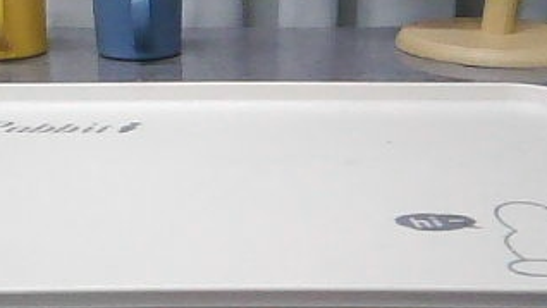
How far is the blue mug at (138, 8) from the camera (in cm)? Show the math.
Endpoints: (95, 8), (181, 8)
Real span ≈ 6.4 cm
Apparent span = 181 - 95 = 86 px
Focal length ≈ 850 px
Depth = focal length · real span / apparent span = 850 · 6.4 / 86 = 63.3 cm
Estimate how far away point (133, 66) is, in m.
0.638
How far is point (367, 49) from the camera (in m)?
0.796
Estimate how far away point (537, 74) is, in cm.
61.6
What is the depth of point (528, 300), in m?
0.264
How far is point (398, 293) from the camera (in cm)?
26.2
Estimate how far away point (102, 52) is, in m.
0.639
